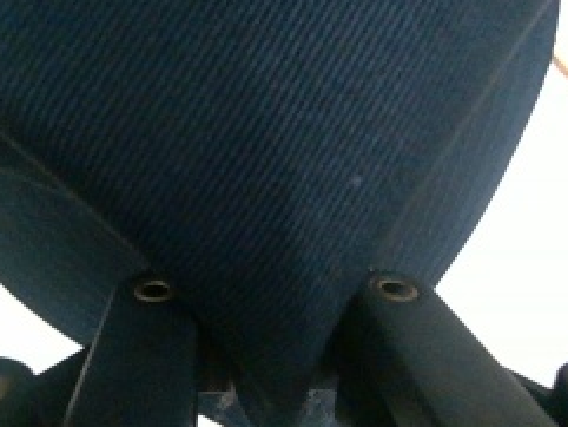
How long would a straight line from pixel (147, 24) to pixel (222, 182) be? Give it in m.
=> 0.025m
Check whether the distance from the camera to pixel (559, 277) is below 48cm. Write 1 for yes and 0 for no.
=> 1
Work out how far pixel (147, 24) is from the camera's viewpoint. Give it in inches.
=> 2.7in
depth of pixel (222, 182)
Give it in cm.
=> 7.4cm
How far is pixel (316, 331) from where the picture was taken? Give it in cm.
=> 8.0cm
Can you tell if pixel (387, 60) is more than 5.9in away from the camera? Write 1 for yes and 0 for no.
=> 0
